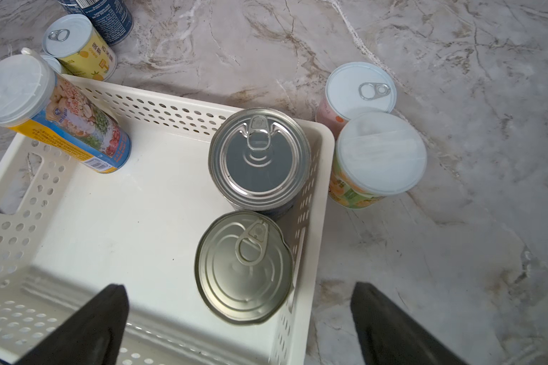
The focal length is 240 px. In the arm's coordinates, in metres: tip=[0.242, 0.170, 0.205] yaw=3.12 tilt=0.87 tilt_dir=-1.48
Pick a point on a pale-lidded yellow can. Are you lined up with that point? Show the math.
Pale-lidded yellow can: at (71, 40)
Spot straight below the gripper: (257, 283)
Gap right in the image ≈ -0.260 m
Gap up in the image ≈ 0.283 m
Image right, in the arm's axes = (cos(yaw), sin(yaw)) = (cos(3.12), sin(3.12)) = (-1.000, 0.022)
Image up, in the arm's axes = (-sin(yaw), cos(yaw)) = (-0.022, -1.000)
Move = gap right × image right + gap up × image up = -0.260 × (-1.000, 0.022) + 0.283 × (-0.022, -1.000) = (0.254, -0.289) m
Goal = tip + move = (0.242, 0.170) + (0.254, -0.289) = (0.496, -0.119) m
Length of the move = √(0.254² + (-0.289)²) = 0.385 m
Lined up (within 0.02 m)? 0.385 ≥ 0.02, so no
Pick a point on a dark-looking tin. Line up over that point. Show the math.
Dark-looking tin: at (244, 260)
Spot straight below the gripper: (257, 283)
Gap right in the image ≈ -0.009 m
Gap up in the image ≈ 0.015 m
Image right, in the arm's axes = (cos(yaw), sin(yaw)) = (cos(3.12), sin(3.12)) = (-1.000, 0.022)
Image up, in the arm's axes = (-sin(yaw), cos(yaw)) = (-0.022, -1.000)
Move = gap right × image right + gap up × image up = -0.009 × (-1.000, 0.022) + 0.015 × (-0.022, -1.000) = (0.009, -0.015) m
Goal = tip + move = (0.242, 0.170) + (0.009, -0.015) = (0.251, 0.155) m
Length of the move = √(0.009² + (-0.015)²) = 0.017 m
Lined up before moving (within 0.02 m)? 0.017 < 0.02, so yes
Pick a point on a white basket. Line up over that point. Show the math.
White basket: at (95, 229)
Spot straight below the gripper: (257, 283)
Gap right in the image ≈ -0.213 m
Gap up in the image ≈ 0.049 m
Image right, in the arm's axes = (cos(yaw), sin(yaw)) = (cos(3.12), sin(3.12)) = (-1.000, 0.022)
Image up, in the arm's axes = (-sin(yaw), cos(yaw)) = (-0.022, -1.000)
Move = gap right × image right + gap up × image up = -0.213 × (-1.000, 0.022) + 0.049 × (-0.022, -1.000) = (0.212, -0.054) m
Goal = tip + move = (0.242, 0.170) + (0.212, -0.054) = (0.454, 0.116) m
Length of the move = √(0.212² + (-0.054)²) = 0.219 m
Lined up before moving (within 0.02 m)? 0.219 ≥ 0.02, so no
